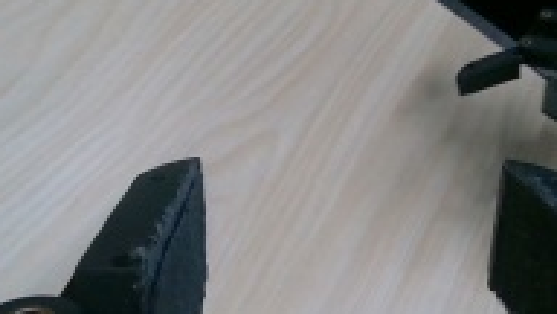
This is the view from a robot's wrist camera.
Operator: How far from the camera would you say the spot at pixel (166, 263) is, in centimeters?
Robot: 7.8 cm
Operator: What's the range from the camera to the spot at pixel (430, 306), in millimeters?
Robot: 332 mm
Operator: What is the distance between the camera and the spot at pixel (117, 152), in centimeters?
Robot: 31.5 cm
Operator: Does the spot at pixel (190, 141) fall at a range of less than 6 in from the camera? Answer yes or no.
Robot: no
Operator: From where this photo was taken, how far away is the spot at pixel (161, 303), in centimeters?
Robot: 7.5 cm
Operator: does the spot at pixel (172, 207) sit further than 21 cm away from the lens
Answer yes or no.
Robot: no
